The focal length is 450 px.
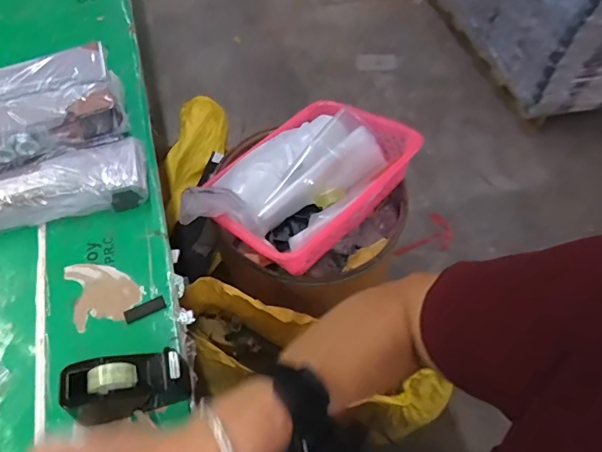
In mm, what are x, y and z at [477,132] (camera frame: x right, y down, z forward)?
(545, -291, 1427)

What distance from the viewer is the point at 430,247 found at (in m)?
1.25

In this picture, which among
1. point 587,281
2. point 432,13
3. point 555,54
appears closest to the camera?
point 587,281

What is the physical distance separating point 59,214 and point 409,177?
1.05m

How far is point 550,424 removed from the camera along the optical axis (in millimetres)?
306

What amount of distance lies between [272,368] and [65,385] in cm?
52.7

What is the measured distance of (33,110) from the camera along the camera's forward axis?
54.7 cm

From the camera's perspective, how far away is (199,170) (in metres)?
1.04

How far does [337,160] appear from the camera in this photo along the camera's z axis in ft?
2.54

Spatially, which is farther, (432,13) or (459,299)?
(432,13)

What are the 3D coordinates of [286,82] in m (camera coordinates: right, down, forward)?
(-0.048, -0.449, 1.402)

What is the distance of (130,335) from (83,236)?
0.523ft

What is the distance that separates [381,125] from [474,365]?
0.55m

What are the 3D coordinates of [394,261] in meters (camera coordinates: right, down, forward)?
(0.270, 0.102, 1.326)

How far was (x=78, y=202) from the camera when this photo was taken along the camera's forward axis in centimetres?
55.9

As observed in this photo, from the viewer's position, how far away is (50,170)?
559 mm

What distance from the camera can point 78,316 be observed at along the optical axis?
504 millimetres

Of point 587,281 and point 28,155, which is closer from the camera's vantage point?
point 587,281

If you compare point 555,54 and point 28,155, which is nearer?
point 28,155

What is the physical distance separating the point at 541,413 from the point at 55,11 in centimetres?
95.1

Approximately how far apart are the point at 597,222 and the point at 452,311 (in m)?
1.16

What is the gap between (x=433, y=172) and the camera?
1388mm

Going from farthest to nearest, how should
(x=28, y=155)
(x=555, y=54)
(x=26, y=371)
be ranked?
(x=555, y=54) → (x=28, y=155) → (x=26, y=371)
